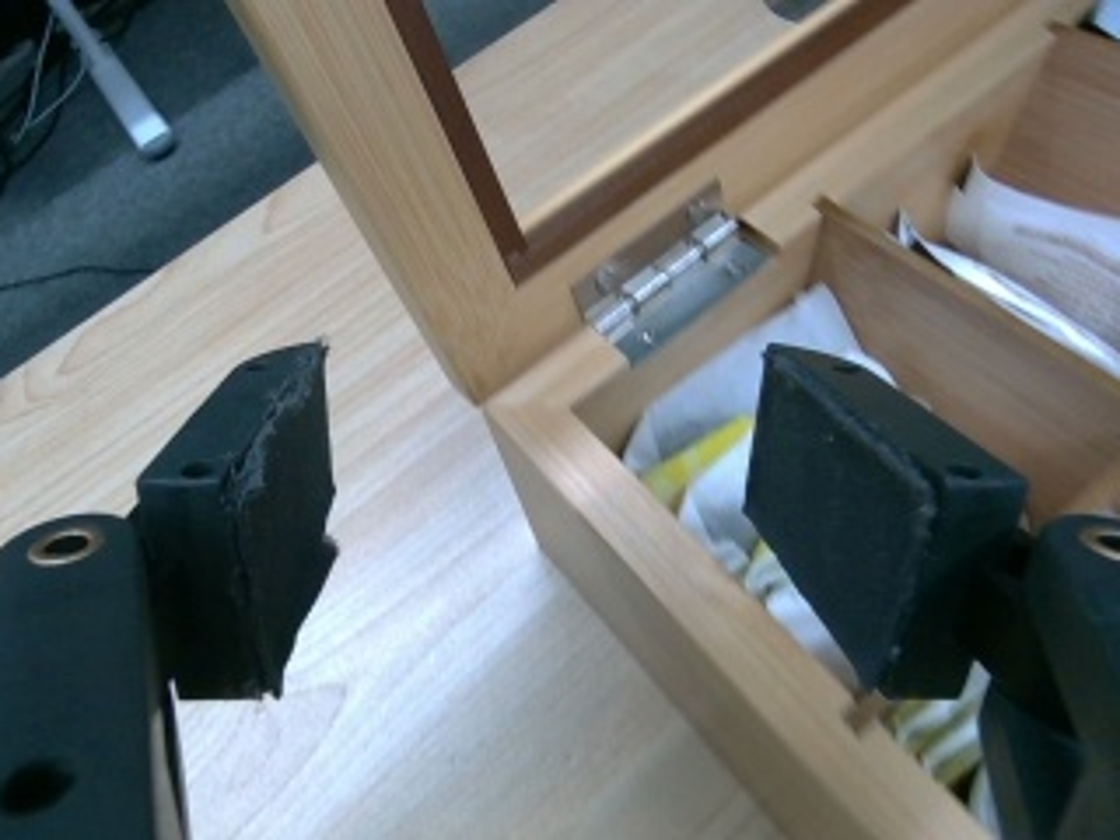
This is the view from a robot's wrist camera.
What gripper opening do I need for the silver hinge? (Unit: cm) Just the number.
1.9

How much does the silver hinge measure along its longest side? (Unit: cm) Just the number.
3.6

